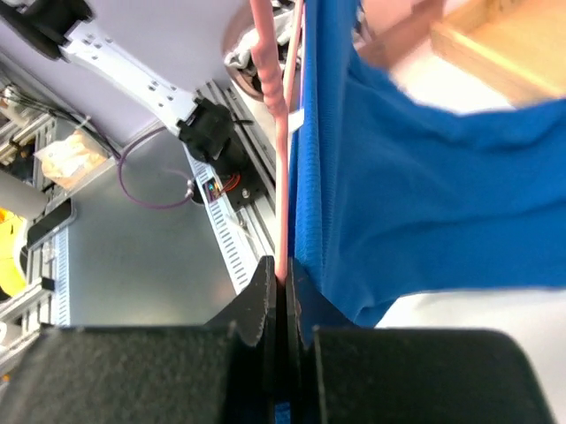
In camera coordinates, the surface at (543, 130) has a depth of 41 cm.
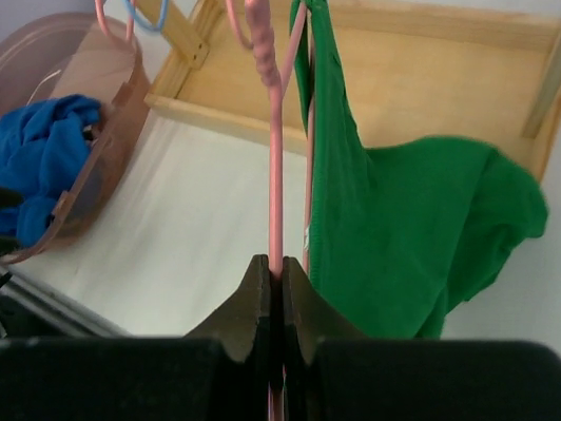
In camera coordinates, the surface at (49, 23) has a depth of 72 cm.
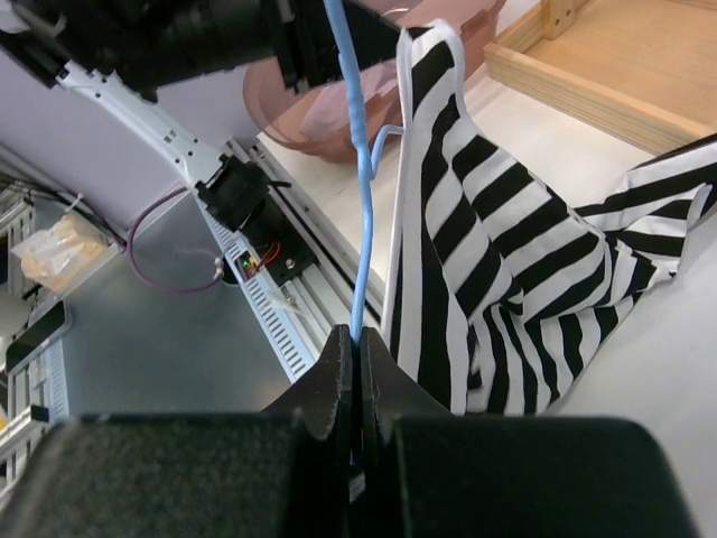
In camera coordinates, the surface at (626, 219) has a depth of 44 cm.
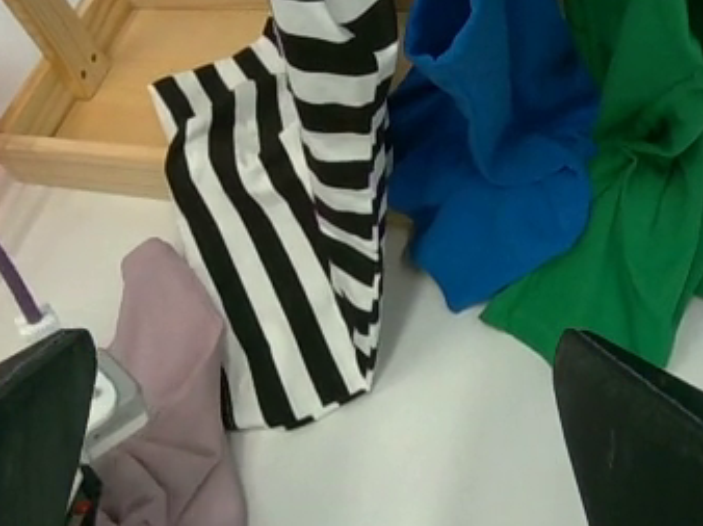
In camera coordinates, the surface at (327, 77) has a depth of 37 cm.
